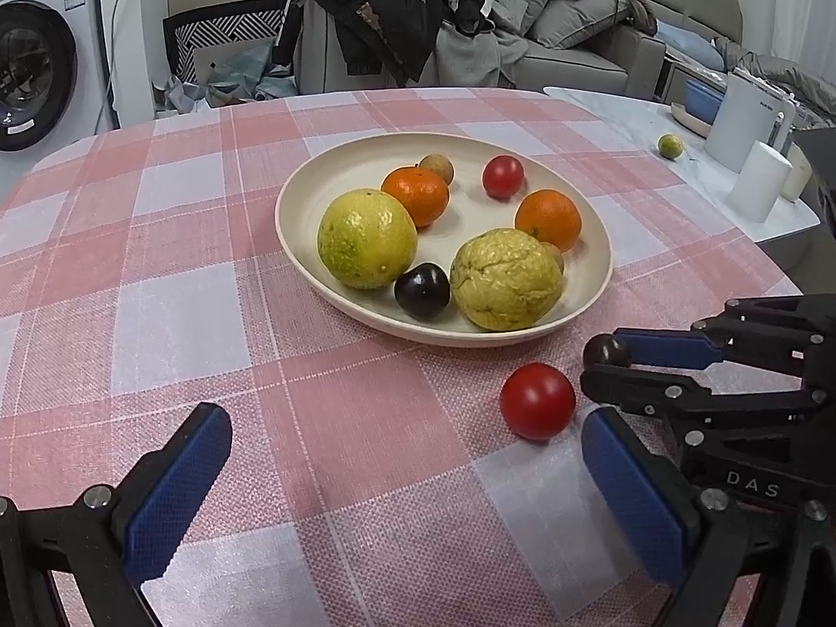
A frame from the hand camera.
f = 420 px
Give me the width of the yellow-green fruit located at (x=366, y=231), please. roughly 4.5 cm
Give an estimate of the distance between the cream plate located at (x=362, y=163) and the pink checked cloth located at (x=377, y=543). roughly 23.9 cm
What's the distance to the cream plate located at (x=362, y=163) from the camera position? roughly 28.8 cm
